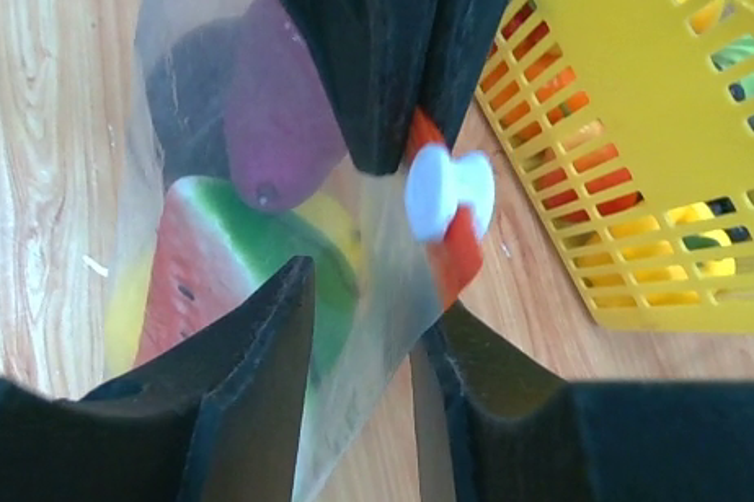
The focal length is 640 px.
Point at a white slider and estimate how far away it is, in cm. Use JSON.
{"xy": [444, 183], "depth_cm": 9.5}
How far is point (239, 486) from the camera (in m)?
0.073
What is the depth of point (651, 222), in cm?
34.2
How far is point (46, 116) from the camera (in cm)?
34.6
